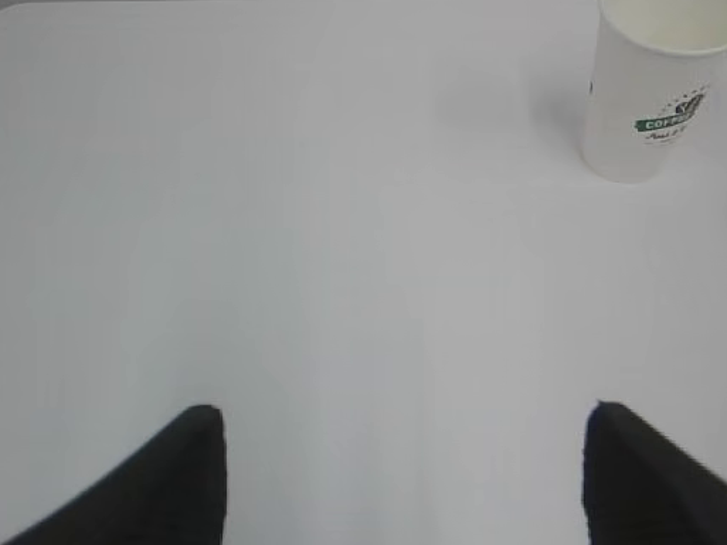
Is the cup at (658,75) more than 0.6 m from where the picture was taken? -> No.
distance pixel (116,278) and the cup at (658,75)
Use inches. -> It's about 13.7 in.
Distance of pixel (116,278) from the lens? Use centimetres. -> Estimated at 44.1 cm.
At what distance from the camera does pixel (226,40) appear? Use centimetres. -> 59.7 cm, roughly.
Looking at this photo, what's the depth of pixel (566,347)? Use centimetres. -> 39.9 cm.
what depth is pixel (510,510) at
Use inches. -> Estimated at 13.5 in.
